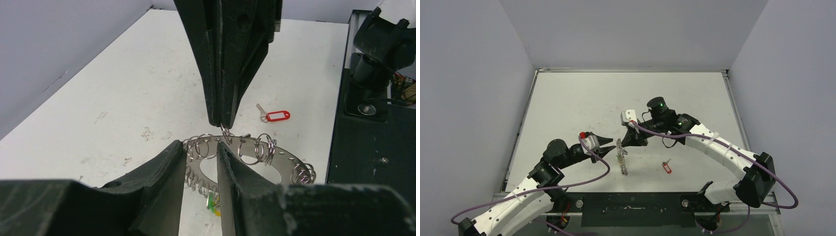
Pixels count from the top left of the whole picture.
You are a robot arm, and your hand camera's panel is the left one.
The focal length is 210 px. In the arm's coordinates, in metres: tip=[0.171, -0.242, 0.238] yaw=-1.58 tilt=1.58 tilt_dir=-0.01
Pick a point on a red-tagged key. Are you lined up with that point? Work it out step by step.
Red-tagged key: pixel (273, 116)
Where the gripper would land, going straight down: (224, 226)
Error right in the picture ~ 0.110 m
Error up in the picture ~ 0.204 m
Picture right, in the arm's axes = (cos(yaw), sin(yaw)) = (cos(-1.58), sin(-1.58)) = (-0.009, -1.000)
Picture up, in the arm's axes = (-sin(yaw), cos(yaw)) = (1.000, -0.009)
Move = error right * picture right + error up * picture up = 0.110 * (-0.009, -1.000) + 0.204 * (1.000, -0.009) = (0.203, -0.112) m
Goal = tip + move = (0.171, -0.242) + (0.203, -0.112) = (0.374, -0.354) m
Length of the move = sqrt(0.203**2 + (-0.112)**2) = 0.232 m
Lined up (within 0.02 m)? 0.232 >= 0.02, so no
